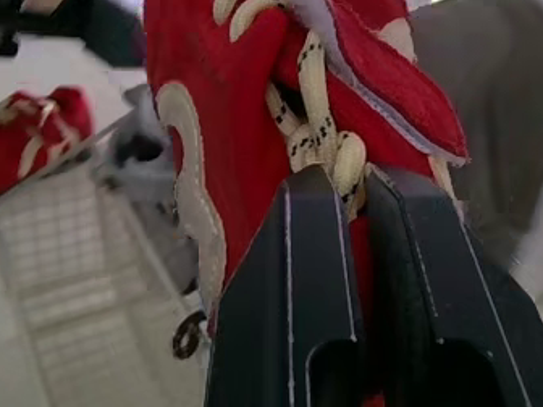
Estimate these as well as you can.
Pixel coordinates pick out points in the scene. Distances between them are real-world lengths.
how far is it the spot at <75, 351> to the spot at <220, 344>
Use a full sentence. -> Taking depth into account, the spot at <75, 351> and the spot at <220, 344> are 0.415 m apart.
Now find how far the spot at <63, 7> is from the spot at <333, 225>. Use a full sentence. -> In the real scene, the spot at <333, 225> and the spot at <63, 7> are separated by 0.303 m, point to point.
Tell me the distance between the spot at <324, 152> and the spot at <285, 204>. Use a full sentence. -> The estimated distance from the spot at <285, 204> to the spot at <324, 152> is 0.028 m.
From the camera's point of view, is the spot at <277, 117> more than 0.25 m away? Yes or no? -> No
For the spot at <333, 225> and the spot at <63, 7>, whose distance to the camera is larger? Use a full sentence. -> Comparing the spot at <63, 7> and the spot at <333, 225>, the more distant object is the spot at <63, 7>.
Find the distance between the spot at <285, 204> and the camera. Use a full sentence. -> The spot at <285, 204> appears at a camera distance of 0.078 m.
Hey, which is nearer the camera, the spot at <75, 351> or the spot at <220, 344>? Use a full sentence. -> Between the spot at <75, 351> and the spot at <220, 344>, the lens is nearest to the spot at <220, 344>.
